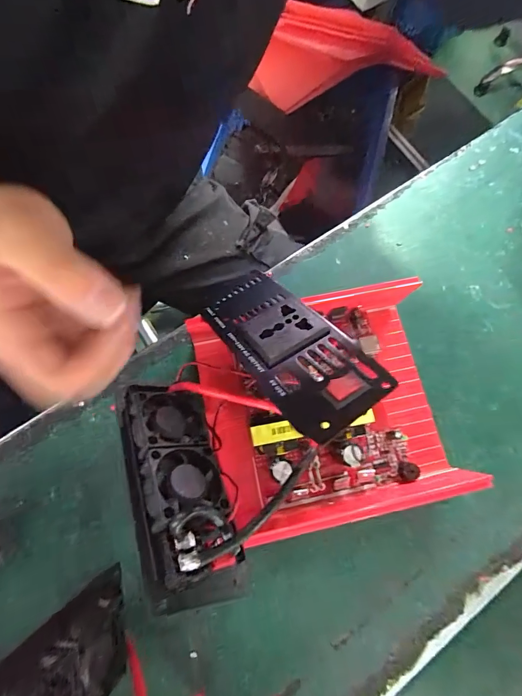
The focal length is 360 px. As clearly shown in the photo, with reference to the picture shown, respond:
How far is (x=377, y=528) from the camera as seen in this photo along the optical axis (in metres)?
0.27

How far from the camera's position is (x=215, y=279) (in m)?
0.47

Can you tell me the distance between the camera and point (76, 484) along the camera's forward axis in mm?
263

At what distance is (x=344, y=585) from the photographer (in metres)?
0.26

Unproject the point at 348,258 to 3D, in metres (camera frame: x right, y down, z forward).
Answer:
(0.076, -0.079, 0.315)

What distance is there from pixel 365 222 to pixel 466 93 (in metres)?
1.47

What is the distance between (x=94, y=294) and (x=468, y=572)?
30.2cm

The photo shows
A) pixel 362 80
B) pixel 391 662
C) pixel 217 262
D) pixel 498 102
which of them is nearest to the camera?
pixel 391 662

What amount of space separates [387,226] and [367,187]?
682 millimetres

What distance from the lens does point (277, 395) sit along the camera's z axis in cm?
18.8

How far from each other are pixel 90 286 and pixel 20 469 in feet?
0.59

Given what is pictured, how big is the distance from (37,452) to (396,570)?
0.883 feet

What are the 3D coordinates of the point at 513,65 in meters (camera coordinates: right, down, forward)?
(0.859, -0.968, 1.209)

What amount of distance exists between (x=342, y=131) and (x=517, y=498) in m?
1.08

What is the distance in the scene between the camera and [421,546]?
10.47 inches

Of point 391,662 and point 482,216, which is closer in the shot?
point 391,662

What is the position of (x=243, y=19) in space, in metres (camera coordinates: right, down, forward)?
(-0.011, -0.212, 0.221)

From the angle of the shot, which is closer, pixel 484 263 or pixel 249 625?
pixel 249 625

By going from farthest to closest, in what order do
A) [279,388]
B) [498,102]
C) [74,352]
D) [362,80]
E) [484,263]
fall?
[498,102] > [362,80] > [484,263] > [279,388] > [74,352]

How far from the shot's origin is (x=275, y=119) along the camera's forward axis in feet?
3.61

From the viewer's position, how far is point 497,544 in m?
0.27

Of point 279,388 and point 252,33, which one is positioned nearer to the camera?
point 279,388

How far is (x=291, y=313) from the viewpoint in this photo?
0.730 feet
